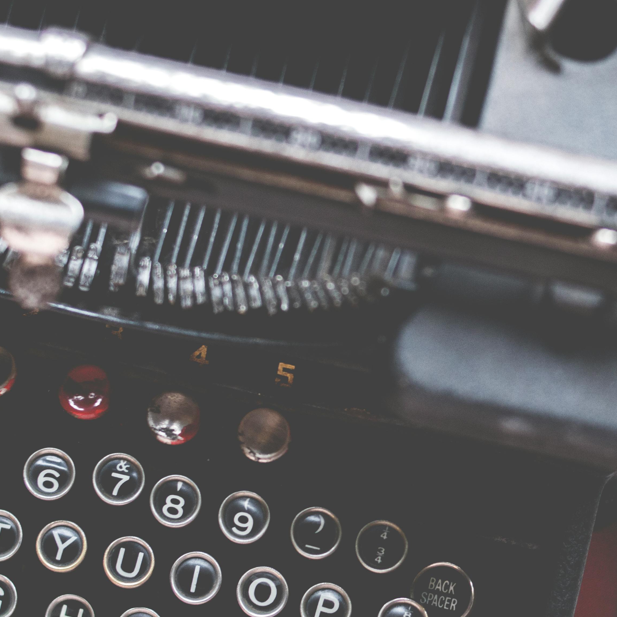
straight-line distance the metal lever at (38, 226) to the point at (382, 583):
18.7 cm
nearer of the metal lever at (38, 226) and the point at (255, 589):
The metal lever at (38, 226)
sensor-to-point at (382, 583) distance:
50.7 cm
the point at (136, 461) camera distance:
50.2 cm
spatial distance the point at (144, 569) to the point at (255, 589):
3.8 cm
